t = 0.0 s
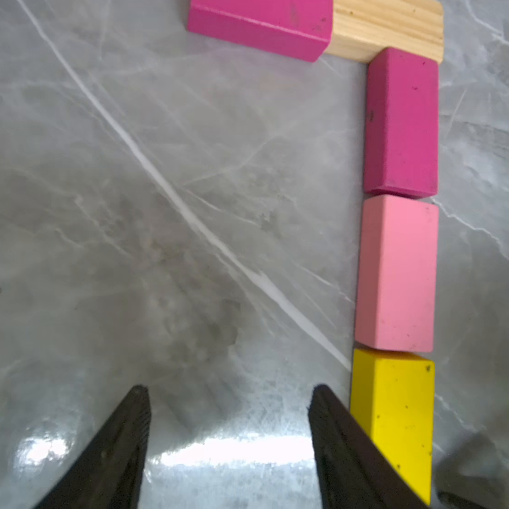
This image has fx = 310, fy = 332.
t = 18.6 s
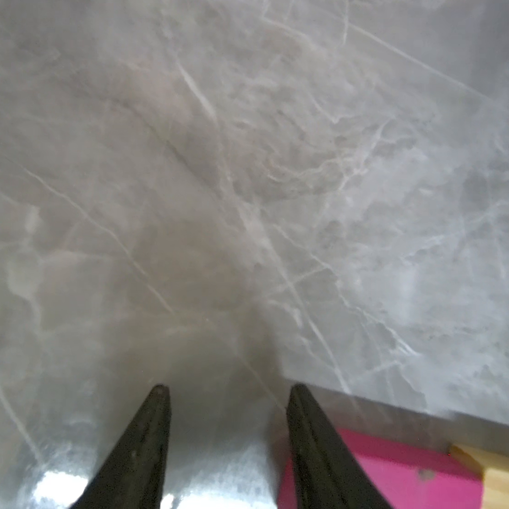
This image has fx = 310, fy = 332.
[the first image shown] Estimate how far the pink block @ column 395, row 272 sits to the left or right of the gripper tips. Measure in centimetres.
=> right 7.1 centimeters
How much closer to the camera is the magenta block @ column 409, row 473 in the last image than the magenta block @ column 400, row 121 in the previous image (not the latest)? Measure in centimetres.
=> 4.1 centimeters
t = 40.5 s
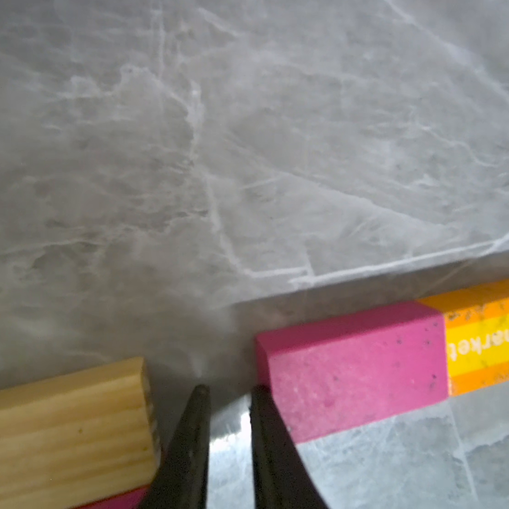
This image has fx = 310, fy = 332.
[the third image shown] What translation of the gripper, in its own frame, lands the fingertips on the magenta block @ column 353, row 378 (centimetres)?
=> right 3.8 centimeters / up 0.8 centimeters / forward 0.2 centimeters
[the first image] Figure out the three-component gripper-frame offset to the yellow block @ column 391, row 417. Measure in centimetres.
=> right 6.6 centimeters / down 3.2 centimeters / forward 1.7 centimeters
